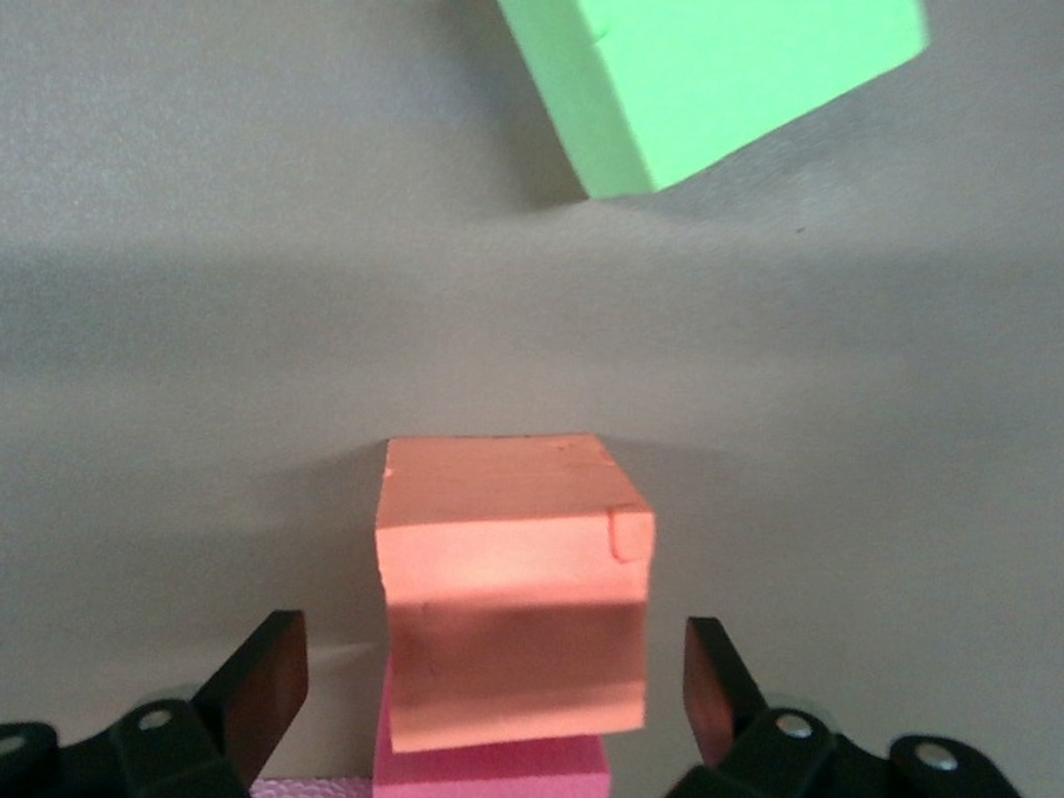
Question: Could you tell me whether the orange block @ (516, 541) would fit into a gap 3 inches wide? True or false?
Answer: True

Question: When you look at this photo, can you tell me which of the two, the green block @ (655, 87) or the pink block @ (562, 765), is positioned farther away from the camera that took it? Reply in plain English.
Answer: Of the green block @ (655, 87) and the pink block @ (562, 765), the more remote from the camera is the pink block.

Question: Give the depth of the orange block @ (516, 541) relative to the camera. (in inches) A rough figure will do. Reply in plain English.
Answer: In this image, the depth of the orange block @ (516, 541) is roughly 5 inches.

